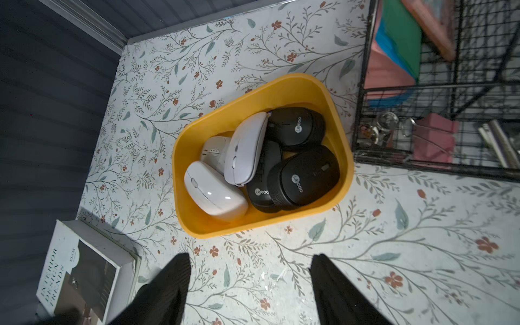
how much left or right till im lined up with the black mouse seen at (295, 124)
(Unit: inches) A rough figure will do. 2in right to line up with the black mouse seen at (295, 124).
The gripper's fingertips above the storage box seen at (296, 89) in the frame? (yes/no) No.
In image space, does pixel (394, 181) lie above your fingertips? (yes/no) Yes.
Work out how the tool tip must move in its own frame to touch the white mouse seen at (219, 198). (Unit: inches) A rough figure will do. The TCP reaches the white mouse seen at (219, 198) after a tool-frame translation of 2in left, 3in down and 6in forward.
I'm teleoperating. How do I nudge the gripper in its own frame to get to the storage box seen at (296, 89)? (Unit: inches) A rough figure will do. The fingertips will meet the storage box seen at (296, 89) after a gripper-frame move of 2in right, 2in up and 8in forward.
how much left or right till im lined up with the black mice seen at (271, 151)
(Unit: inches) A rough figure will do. 1in right to line up with the black mice seen at (271, 151).
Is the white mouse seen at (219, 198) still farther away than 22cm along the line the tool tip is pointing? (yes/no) no
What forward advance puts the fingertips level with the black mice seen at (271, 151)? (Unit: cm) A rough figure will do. 17cm forward.
